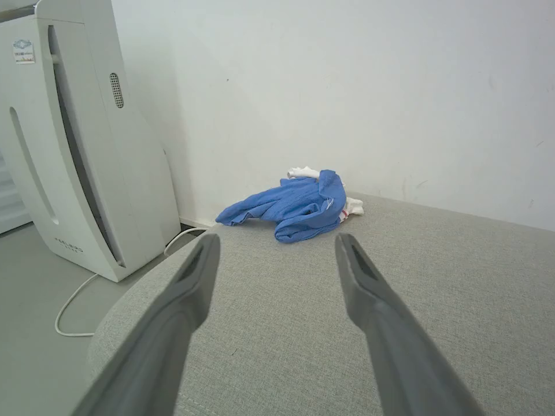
**Which is farther from the spot the photo was taken from, the spot at x=296, y=293 or the spot at x=100, y=198? Answer in a sentence.**
My answer is the spot at x=100, y=198.

**Nearer to camera: the spot at x=299, y=352, or the spot at x=74, y=278? Tell me briefly.**
the spot at x=299, y=352

**Quick check: how far is the spot at x=100, y=198 from the spot at x=107, y=17? Tell me briefly.**
approx 46.3 centimetres

**Which one's further back, the spot at x=107, y=17 or the spot at x=71, y=396? Answer in a sentence.**
That would be the spot at x=107, y=17.

**distance camera the spot at x=352, y=67
Tell me briefly.**
Maybe 67.2 centimetres.

**Say how far the spot at x=352, y=67 is from the spot at x=296, y=293. Tell me briefly.**
Looks like 57.6 centimetres.

